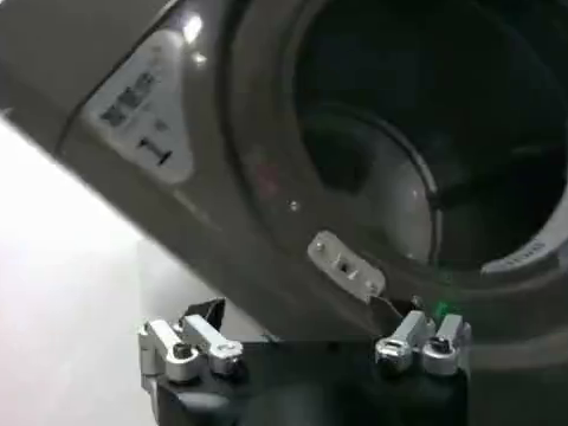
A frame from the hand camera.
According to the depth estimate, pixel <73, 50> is 36.5 centimeters from the camera.
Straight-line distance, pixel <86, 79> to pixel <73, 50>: 3.2 centimeters.
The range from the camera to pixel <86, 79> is 36.2 centimeters.
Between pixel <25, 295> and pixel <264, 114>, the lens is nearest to pixel <264, 114>.
